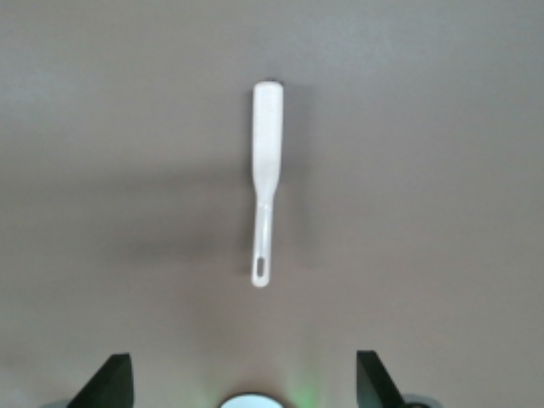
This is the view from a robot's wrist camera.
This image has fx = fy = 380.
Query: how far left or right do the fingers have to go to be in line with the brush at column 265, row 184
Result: 7 mm to the right
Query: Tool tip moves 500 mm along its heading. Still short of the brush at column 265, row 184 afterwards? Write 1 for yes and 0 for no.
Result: 0
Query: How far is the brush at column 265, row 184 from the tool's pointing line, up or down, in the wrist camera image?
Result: 67 mm up
